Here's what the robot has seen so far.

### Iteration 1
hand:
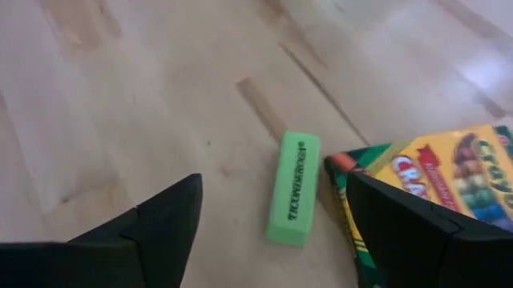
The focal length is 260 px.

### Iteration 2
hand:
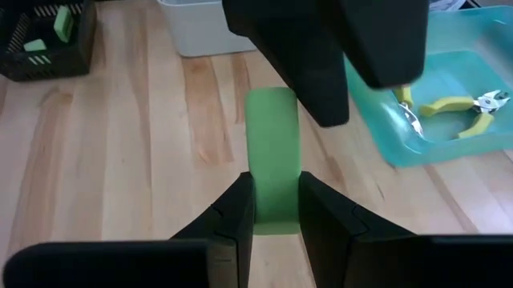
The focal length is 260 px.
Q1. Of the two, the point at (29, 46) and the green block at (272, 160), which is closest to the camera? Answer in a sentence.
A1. Pretty sure it's the green block at (272, 160).

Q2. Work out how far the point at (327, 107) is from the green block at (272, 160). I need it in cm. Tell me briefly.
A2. Approximately 2.9 cm.

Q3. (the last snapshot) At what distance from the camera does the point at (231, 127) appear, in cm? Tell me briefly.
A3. Estimated at 30.5 cm.

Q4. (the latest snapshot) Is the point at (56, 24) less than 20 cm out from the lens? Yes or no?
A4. no

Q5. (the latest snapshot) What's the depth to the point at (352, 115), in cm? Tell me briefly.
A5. Depth: 32.4 cm.

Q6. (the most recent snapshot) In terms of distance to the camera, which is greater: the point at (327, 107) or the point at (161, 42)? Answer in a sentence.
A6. The point at (161, 42), it's more distant.

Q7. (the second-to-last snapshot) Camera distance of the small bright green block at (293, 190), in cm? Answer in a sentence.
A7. The camera is 13.6 cm from the small bright green block at (293, 190).

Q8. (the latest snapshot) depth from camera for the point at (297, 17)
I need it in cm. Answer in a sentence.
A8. It's roughly 11.1 cm from the lens.

